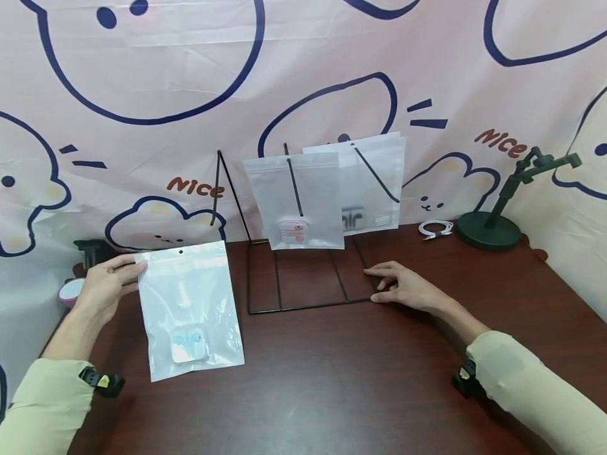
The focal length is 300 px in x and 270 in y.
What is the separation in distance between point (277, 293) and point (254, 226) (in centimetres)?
19.5

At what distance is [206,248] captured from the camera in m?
0.531

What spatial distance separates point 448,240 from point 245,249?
464mm

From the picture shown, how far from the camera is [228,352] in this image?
501mm

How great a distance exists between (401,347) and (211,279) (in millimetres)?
349

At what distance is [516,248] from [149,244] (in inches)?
32.01

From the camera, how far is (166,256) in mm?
524

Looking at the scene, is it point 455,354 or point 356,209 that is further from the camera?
point 356,209

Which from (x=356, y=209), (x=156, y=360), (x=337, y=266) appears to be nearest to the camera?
(x=156, y=360)

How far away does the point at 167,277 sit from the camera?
51.3 centimetres

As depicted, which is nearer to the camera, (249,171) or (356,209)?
(249,171)

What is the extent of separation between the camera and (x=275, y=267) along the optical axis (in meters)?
0.667

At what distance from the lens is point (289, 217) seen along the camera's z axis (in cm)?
58.4

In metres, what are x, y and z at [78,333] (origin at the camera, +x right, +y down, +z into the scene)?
(-0.310, 0.162, 0.396)

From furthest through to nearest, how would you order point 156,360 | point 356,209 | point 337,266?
point 337,266 → point 356,209 → point 156,360

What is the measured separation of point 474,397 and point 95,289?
585mm

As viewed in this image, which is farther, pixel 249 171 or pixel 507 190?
pixel 507 190

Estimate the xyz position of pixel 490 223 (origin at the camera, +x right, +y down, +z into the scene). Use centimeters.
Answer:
(41.7, -1.0, 70.6)

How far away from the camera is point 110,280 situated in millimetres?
452

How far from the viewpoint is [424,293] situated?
0.518 m

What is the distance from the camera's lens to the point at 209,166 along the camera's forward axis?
1.764 ft

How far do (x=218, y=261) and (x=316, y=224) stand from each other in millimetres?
201

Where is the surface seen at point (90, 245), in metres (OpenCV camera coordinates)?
(-0.448, 0.042, 0.606)
